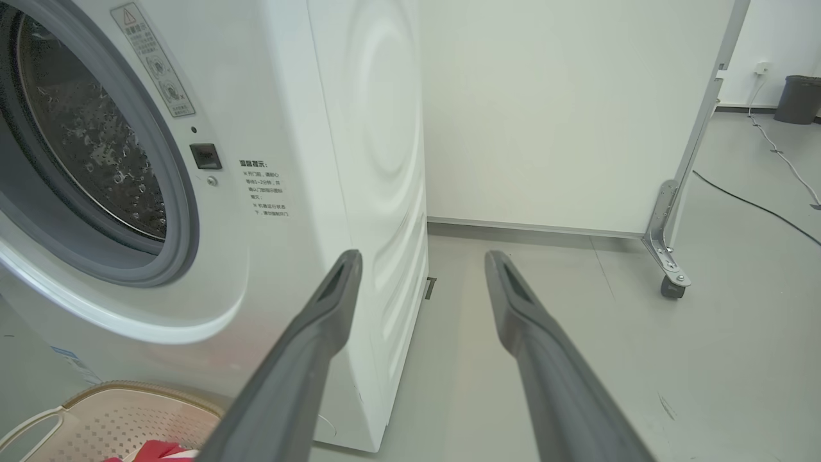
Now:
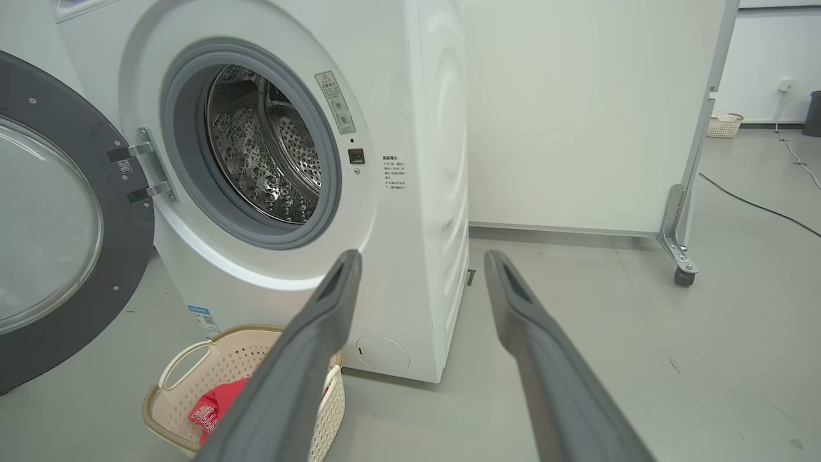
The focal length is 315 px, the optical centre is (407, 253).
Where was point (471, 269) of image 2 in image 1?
[431, 277]
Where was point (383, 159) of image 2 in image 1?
[242, 166]
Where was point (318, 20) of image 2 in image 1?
out of view
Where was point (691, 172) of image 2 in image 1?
[686, 166]
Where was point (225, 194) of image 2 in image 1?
[63, 202]
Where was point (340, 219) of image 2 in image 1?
[206, 253]
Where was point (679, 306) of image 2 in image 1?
[667, 325]
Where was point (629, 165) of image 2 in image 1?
[617, 155]
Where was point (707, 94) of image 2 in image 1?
[714, 72]
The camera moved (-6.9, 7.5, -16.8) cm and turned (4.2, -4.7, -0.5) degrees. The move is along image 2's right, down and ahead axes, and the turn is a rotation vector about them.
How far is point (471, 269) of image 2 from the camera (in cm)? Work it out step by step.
Match in image 1: (431, 277)
Lens distortion: small
Corrected for the turn = (431, 277) rotated by (-4.2, 4.7, 0.5) degrees = (457, 301)
Parallax in y = 301 - 269 = 32 px
Pixels from centre = 301 - 253 = 48 px
Depth = (focal length * move down - pixels from centre * move ahead) / parallax = (315 * 7.5 - 48 * (-16.8)) / 32 = (2362.5 - (-806.4)) / 32 = 3168.9 / 32 = 99.0 cm
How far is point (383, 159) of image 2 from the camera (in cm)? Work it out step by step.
Match in image 1: (242, 166)
Lens distortion: small
Corrected for the turn = (242, 166) rotated by (-4.2, 4.7, 0.5) degrees = (277, 192)
Parallax in x = 277 - 383 = -106 px
Pixels from centre = 277 - 407 = -130 px
Depth = (focal length * move right - pixels from centre * move ahead) / parallax = (315 * (-6.9) - (-130) * (-16.8)) / (-106) = (-2173.5 - 2184) / (-106) = -4357.5 / (-106) = 41.1 cm
